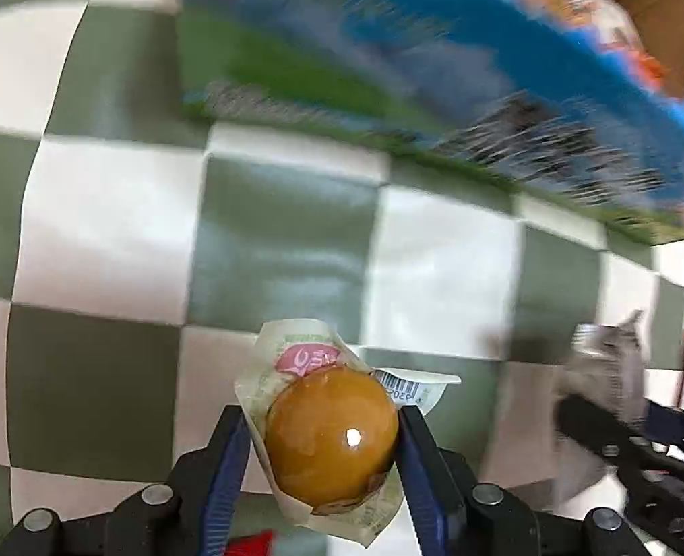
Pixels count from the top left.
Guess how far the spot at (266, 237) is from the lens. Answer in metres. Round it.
0.17
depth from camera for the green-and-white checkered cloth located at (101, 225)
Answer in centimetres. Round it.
15
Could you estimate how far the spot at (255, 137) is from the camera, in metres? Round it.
0.18
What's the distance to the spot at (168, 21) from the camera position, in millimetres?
162
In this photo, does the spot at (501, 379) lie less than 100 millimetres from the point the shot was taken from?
nope
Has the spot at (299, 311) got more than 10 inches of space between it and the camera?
nope
